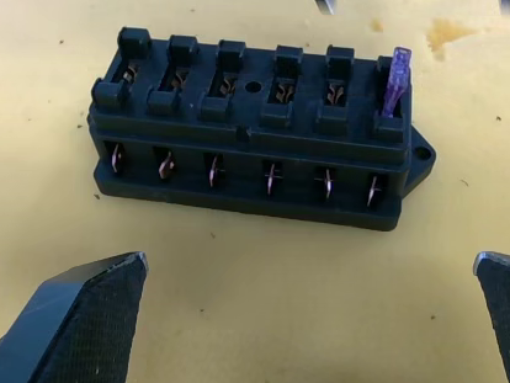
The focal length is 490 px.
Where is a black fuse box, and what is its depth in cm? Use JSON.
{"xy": [251, 132], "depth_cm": 12.9}
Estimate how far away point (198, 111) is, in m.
0.131
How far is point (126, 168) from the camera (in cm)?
14.6
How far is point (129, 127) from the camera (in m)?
0.134
